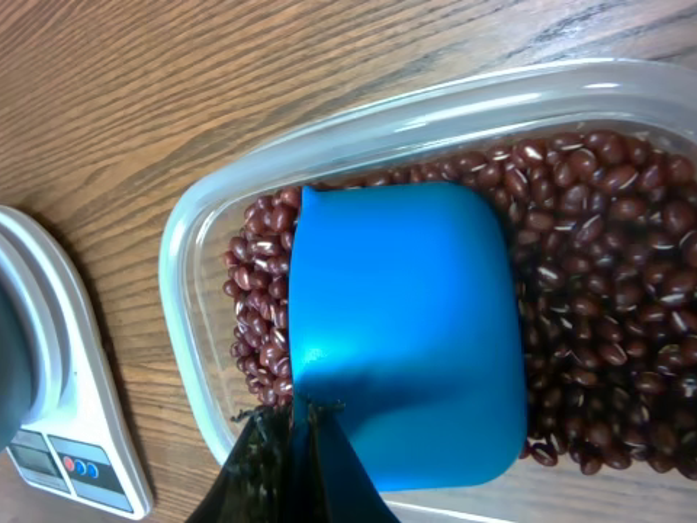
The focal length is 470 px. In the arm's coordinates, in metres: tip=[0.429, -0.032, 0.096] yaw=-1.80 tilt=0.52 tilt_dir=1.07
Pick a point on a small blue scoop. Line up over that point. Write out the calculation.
Small blue scoop: pixel (407, 350)
Going straight down, the gripper lands at: (339, 392)
Gap right in the picture ≈ 0.012 m
Gap up in the picture ≈ 0.009 m
Picture right, in the arm's axes = (cos(yaw), sin(yaw)) = (cos(-1.80), sin(-1.80)) = (-0.227, -0.974)
Picture up, in the arm's axes = (-sin(yaw), cos(yaw)) = (0.974, -0.227)
Move = gap right · picture right + gap up · picture up = 0.012 · (-0.227, -0.974) + 0.009 · (0.974, -0.227) = (0.006, -0.014) m
New position = tip + move = (0.429, -0.032) + (0.006, -0.014) = (0.435, -0.046) m
Length of the move = √(0.006² + (-0.014)²) = 0.015 m
Lined up before the move (within 0.02 m)? 0.015 < 0.02, so yes
